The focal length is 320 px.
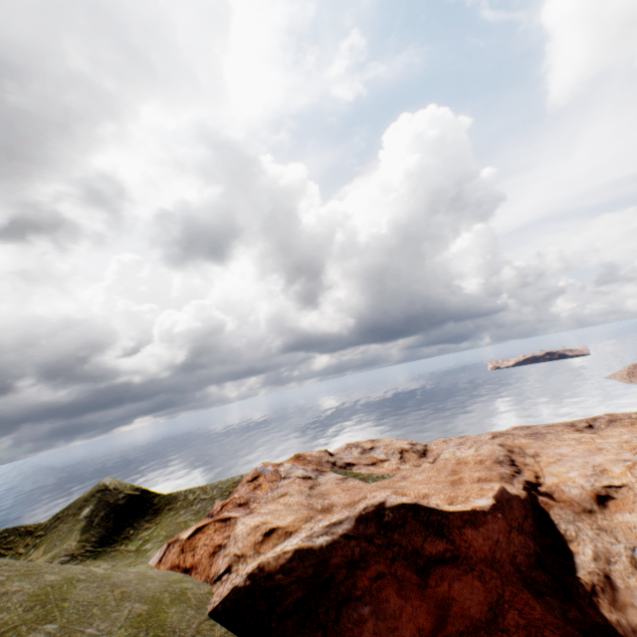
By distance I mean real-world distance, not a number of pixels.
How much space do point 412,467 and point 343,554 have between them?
25.6 metres

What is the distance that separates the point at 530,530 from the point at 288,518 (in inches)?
699

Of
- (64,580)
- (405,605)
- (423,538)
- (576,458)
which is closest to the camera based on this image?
(64,580)

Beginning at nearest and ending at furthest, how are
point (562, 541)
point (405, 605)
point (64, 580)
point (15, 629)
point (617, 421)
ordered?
point (15, 629) < point (64, 580) < point (405, 605) < point (562, 541) < point (617, 421)

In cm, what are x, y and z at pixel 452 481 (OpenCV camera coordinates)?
(1233, 1499, 2934)

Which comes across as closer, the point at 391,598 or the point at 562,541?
the point at 391,598

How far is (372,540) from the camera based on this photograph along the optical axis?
16281 mm

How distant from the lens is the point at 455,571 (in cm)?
1650

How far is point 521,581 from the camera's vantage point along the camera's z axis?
1755 centimetres

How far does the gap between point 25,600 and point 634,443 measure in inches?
2028

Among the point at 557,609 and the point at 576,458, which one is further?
the point at 576,458

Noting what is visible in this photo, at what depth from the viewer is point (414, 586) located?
15.5 meters

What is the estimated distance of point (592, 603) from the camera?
700 inches

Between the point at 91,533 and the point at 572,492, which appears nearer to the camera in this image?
the point at 91,533

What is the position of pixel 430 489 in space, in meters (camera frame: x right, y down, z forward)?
(8.27, 12.61, 23.53)

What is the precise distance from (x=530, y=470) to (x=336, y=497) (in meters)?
22.0

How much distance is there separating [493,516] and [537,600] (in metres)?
3.84

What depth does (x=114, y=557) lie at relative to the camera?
23703 mm

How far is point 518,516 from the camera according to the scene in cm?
2228

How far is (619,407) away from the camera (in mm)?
75812

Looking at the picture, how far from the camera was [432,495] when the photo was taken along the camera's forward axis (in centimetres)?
2220

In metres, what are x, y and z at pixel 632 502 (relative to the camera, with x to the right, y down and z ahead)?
(25.28, 14.78, 25.64)

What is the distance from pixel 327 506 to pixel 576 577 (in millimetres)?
15315
